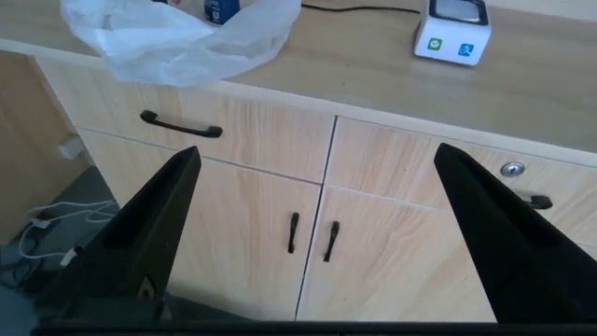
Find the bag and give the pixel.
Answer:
(177, 42)

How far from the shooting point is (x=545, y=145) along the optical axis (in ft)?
0.96

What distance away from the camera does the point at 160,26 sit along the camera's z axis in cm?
25.2

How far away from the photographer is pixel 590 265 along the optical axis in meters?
0.07
